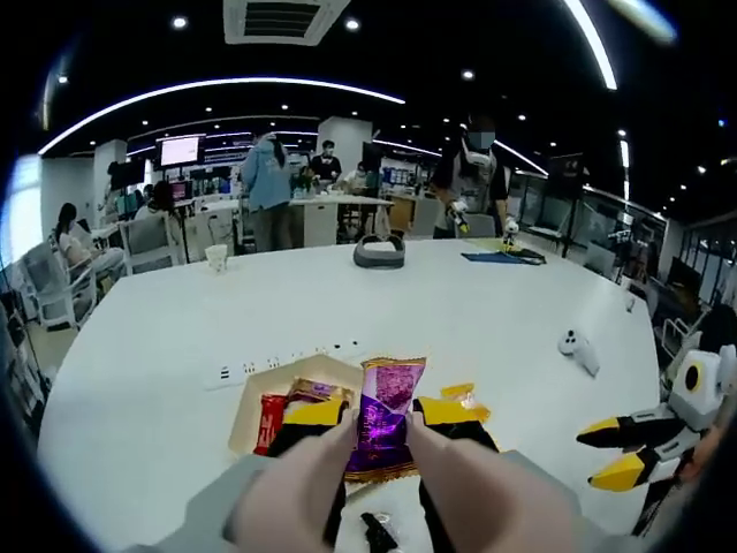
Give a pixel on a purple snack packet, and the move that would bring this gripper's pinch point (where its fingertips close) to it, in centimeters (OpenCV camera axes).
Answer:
[384, 417], offset (0.7, 1.8, -1.2)

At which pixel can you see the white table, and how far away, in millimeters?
(483, 311), 566 millimeters

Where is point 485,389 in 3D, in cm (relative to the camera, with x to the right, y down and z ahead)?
(17.3, 16.7, 33.2)

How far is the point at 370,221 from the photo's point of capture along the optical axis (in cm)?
420.2

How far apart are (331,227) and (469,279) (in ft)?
7.33

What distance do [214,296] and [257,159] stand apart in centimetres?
148.3

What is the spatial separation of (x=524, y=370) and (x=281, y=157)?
1986 mm

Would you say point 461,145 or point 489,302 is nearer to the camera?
point 489,302

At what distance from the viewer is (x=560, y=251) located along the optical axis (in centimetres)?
157.2

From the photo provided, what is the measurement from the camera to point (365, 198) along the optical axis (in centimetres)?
335.1

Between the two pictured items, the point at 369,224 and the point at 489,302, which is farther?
the point at 369,224

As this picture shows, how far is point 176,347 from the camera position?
32.9 cm

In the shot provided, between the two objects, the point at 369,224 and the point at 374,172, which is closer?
the point at 374,172

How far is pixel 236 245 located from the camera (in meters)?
2.22

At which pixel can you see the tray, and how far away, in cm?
(256, 394), 26.6 cm

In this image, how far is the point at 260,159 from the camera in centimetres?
151.9

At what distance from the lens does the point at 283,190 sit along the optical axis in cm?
173.1

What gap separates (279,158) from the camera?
63.50 inches

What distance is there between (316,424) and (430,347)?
1.237 feet

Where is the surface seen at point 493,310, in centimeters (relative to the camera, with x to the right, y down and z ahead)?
(30.3, 6.7, 57.5)
